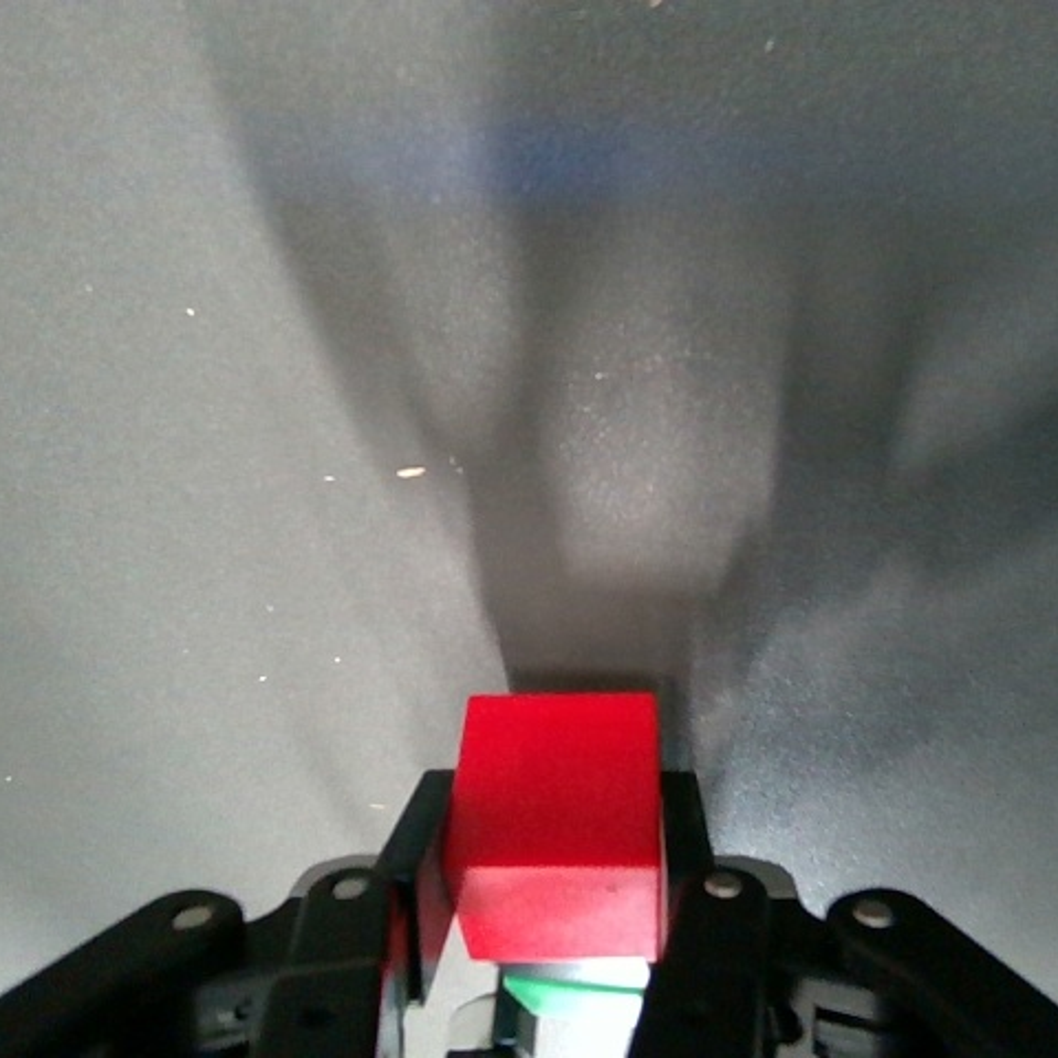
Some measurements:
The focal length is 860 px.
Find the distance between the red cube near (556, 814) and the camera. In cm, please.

13.3 cm

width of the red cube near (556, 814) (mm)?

33 mm

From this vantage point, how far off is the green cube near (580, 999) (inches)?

6.5 in

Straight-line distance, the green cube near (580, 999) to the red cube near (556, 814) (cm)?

5.6 cm

